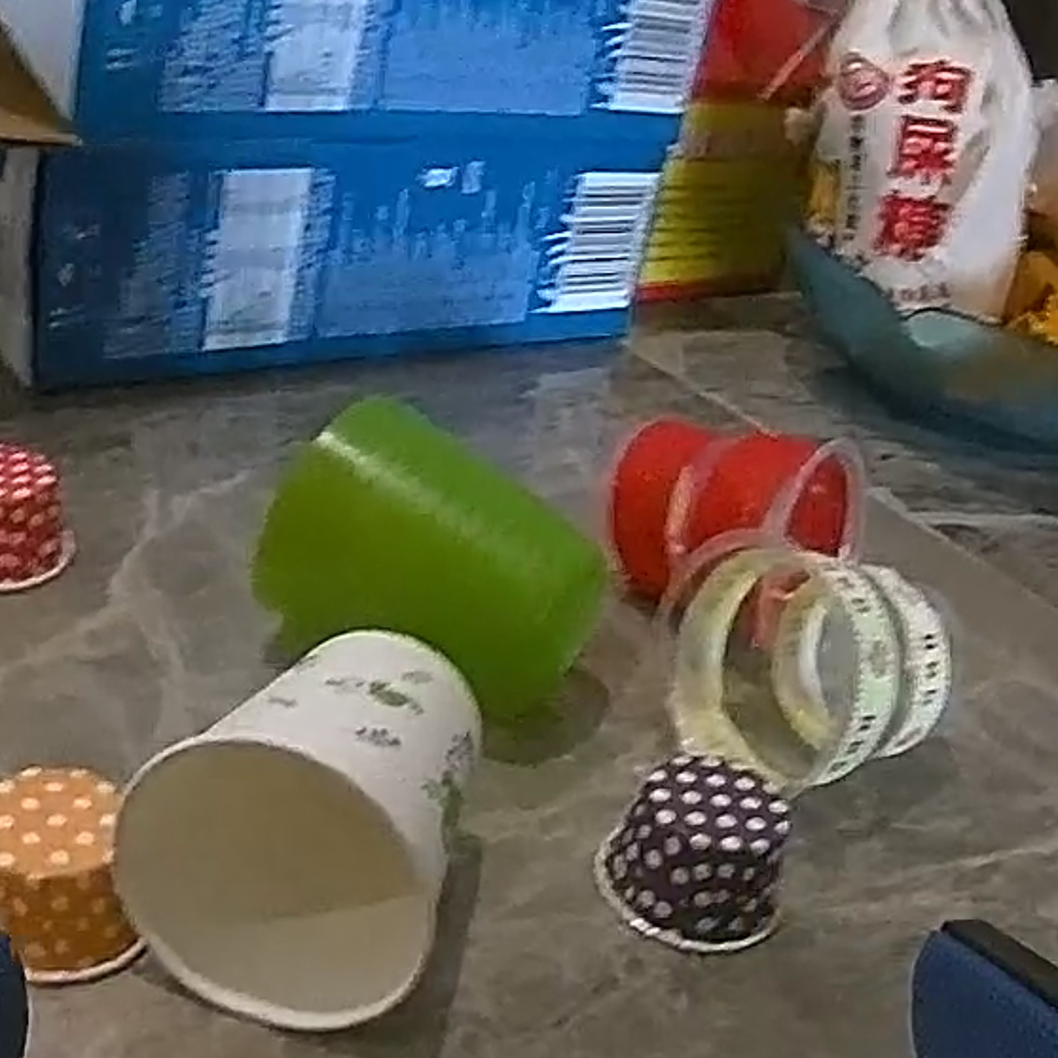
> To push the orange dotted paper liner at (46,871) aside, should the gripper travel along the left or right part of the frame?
left
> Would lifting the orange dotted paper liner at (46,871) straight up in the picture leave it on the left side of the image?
yes
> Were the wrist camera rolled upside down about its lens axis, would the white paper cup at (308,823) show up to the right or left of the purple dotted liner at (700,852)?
right
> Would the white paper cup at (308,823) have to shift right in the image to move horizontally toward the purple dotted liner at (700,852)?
yes
